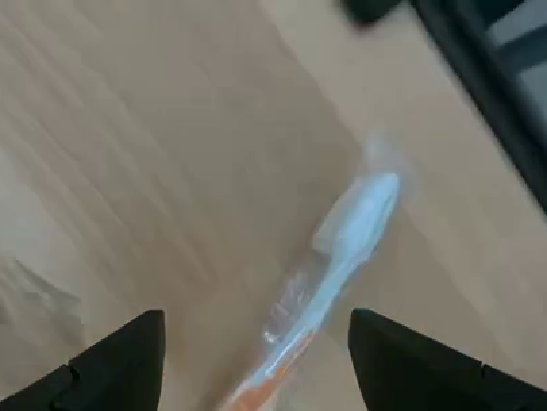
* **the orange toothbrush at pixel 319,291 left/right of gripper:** Right
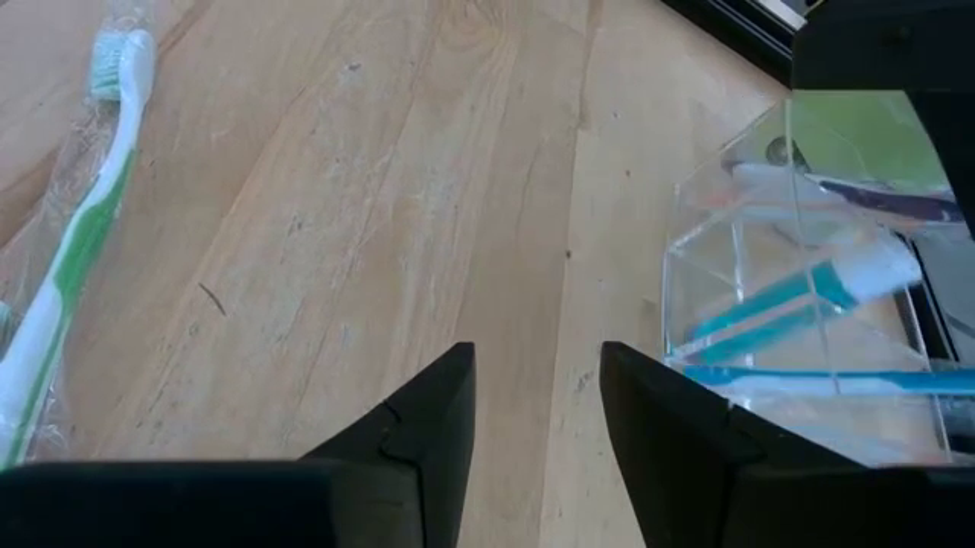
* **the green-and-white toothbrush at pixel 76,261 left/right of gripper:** Left
